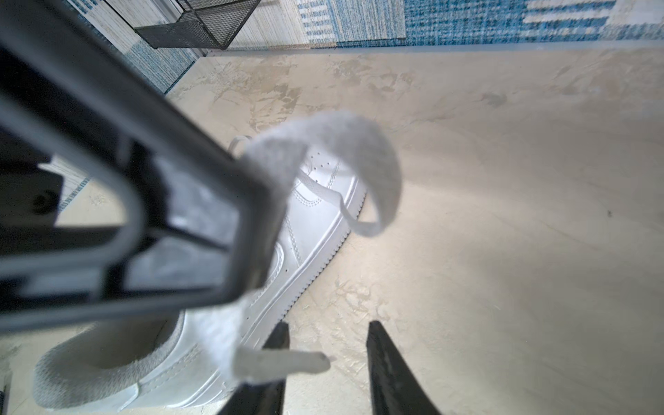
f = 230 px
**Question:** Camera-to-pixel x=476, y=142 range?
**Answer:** 22.2 centimetres

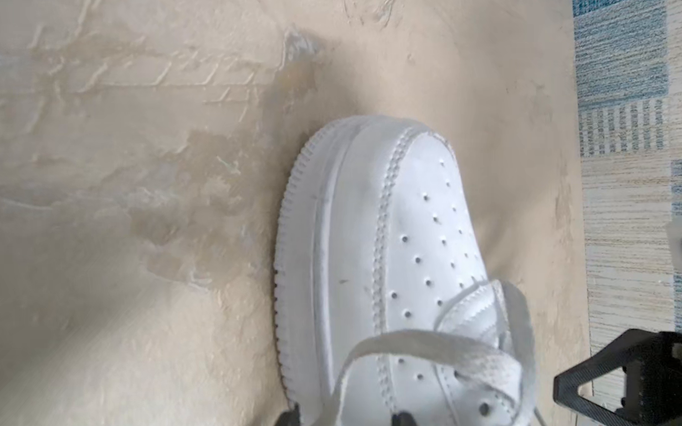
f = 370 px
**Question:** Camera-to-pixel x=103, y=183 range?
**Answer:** 10.7 centimetres

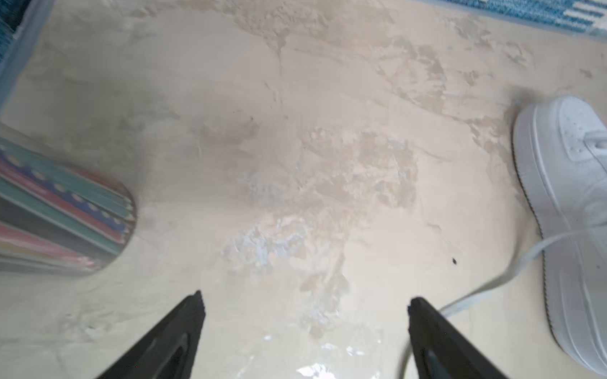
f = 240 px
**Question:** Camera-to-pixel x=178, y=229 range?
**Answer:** 22.9 centimetres

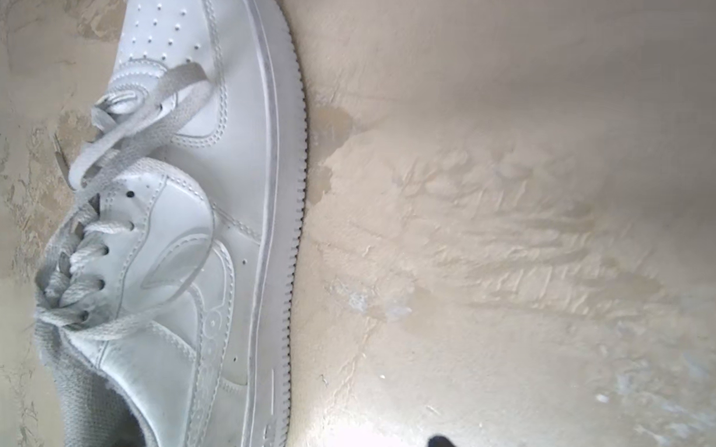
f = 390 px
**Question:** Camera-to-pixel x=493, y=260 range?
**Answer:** 17.3 centimetres

